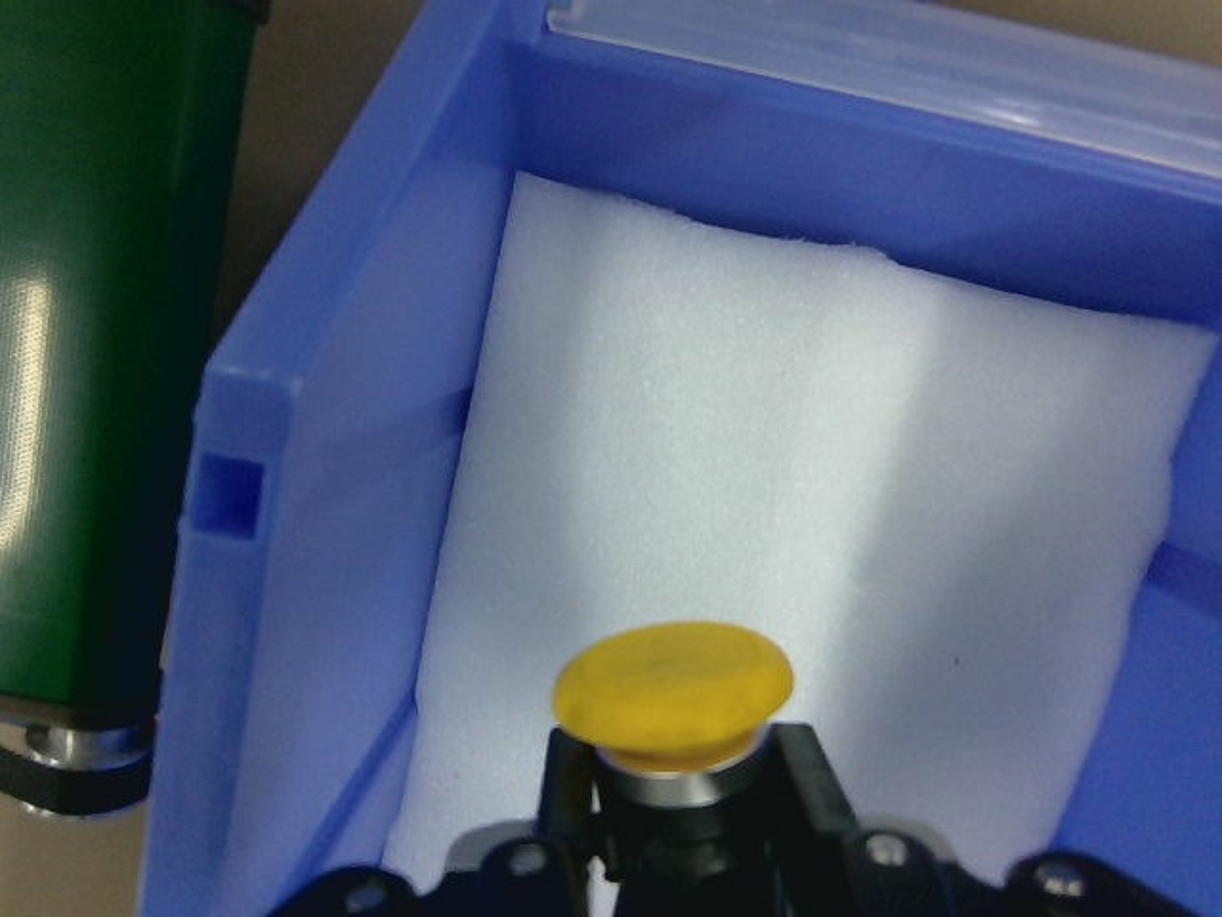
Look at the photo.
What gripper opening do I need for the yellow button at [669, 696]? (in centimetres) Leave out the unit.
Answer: 3.9
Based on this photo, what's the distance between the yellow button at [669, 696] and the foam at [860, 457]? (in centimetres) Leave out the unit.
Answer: 9.7
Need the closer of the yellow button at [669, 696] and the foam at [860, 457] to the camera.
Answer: yellow button
